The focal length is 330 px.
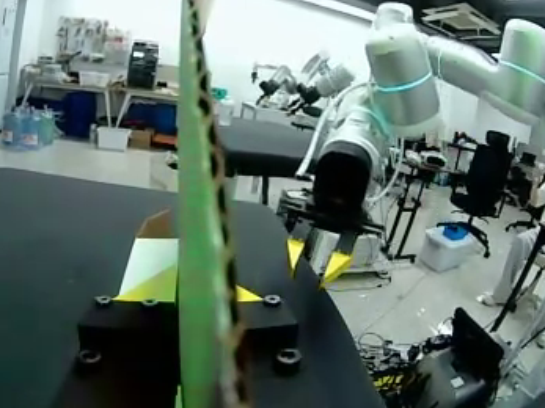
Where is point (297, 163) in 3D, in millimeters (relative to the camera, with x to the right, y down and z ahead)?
(108, -167, 1403)

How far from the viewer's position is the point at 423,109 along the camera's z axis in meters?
0.483

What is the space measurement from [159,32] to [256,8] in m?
1.518

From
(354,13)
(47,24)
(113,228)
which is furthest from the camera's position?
(354,13)

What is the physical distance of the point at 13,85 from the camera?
3.135 meters

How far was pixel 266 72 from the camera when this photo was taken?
4539 millimetres

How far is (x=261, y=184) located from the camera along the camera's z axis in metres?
1.517

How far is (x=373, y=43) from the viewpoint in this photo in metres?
0.462

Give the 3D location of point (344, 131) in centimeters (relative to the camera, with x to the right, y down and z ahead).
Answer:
(11.3, -10.7, 49.3)

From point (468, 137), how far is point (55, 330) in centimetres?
691.3

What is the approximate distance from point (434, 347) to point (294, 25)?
4.690 m

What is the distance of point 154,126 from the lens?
411.8 cm

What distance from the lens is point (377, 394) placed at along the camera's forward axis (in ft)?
0.985

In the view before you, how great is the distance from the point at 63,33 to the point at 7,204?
4.697 meters

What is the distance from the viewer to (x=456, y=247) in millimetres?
2300

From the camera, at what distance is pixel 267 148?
4.828 feet

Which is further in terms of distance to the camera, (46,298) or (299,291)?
(299,291)

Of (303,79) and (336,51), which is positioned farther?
(336,51)

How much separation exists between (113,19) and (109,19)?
0.072 m

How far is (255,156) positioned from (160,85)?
11.453 feet

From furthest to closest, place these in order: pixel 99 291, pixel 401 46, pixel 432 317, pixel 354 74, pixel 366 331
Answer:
pixel 432 317, pixel 366 331, pixel 354 74, pixel 401 46, pixel 99 291

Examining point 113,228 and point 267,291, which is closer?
point 267,291

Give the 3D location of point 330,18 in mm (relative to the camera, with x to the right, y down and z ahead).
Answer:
(1085, -2896, 4708)
